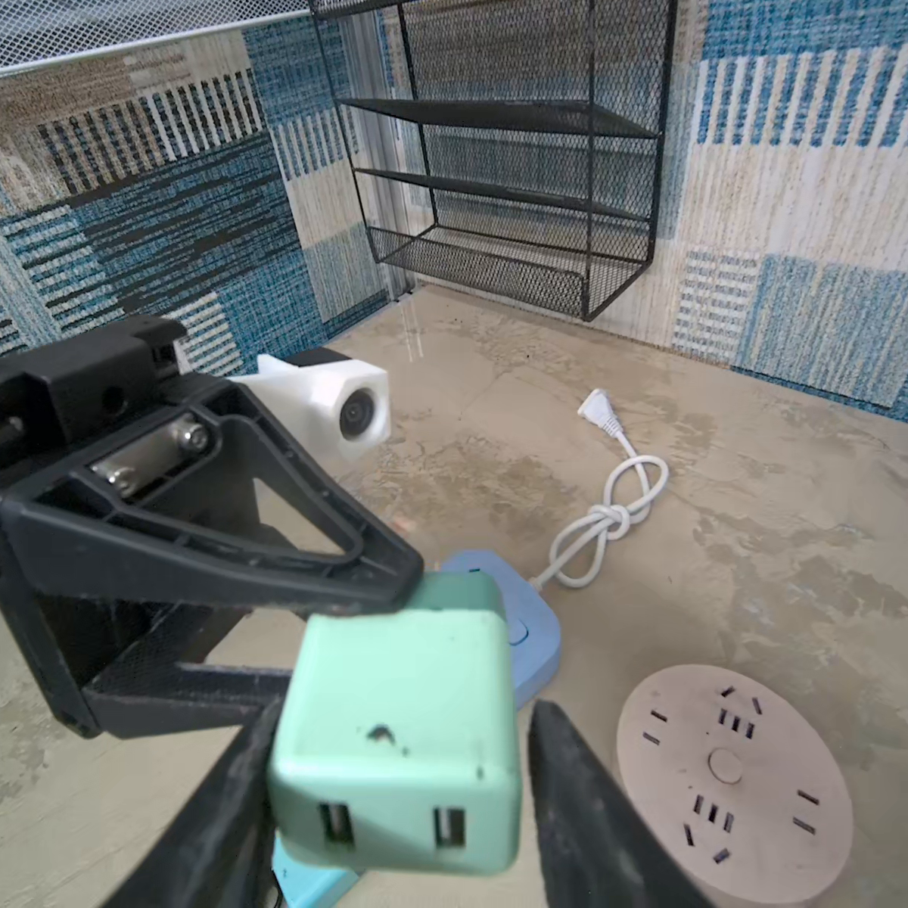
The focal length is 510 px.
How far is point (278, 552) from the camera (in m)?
0.112
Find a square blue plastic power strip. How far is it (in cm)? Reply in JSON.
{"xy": [533, 651], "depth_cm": 31.1}
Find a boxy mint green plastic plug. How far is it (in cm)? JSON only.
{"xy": [397, 758], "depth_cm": 7.7}
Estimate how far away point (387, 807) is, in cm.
7.6
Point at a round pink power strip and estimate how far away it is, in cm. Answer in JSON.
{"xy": [726, 764], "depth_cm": 25.2}
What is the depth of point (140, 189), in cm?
57.5
